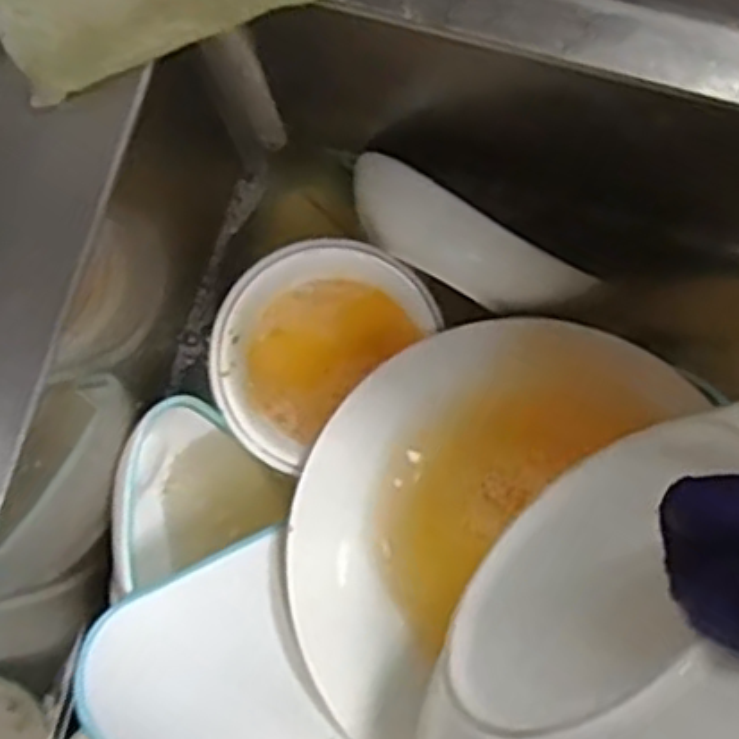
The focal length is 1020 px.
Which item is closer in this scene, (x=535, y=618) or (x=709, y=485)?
(x=709, y=485)

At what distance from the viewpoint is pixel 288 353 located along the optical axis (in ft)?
1.679

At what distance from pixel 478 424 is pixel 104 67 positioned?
0.244 m

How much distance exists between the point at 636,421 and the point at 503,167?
140mm

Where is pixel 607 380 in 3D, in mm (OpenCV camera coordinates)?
(116, 5, 495)

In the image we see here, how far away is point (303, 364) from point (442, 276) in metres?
0.082

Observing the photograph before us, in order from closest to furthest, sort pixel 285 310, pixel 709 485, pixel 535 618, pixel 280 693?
1. pixel 709 485
2. pixel 535 618
3. pixel 280 693
4. pixel 285 310

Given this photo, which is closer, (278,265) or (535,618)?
(535,618)

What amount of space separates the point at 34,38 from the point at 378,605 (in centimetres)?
28.5

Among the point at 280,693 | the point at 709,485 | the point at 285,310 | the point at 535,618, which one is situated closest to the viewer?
the point at 709,485

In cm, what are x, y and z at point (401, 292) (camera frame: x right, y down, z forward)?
(1.6, -3.9, 50.9)

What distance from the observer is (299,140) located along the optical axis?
52.9 cm

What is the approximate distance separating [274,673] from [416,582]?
0.076 meters

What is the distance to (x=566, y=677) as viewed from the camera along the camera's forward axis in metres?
0.376

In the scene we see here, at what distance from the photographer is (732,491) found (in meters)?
0.329

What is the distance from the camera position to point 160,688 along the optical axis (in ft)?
1.424

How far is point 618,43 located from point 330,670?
0.293 metres

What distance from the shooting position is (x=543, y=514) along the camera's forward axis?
0.427 m

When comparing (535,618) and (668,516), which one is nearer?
(668,516)

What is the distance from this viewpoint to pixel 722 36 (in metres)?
0.350

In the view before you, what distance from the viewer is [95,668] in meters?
0.423

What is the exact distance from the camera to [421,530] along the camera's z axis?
19.39 inches

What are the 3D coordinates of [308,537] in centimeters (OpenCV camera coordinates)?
(-2.8, 7.8, 48.1)
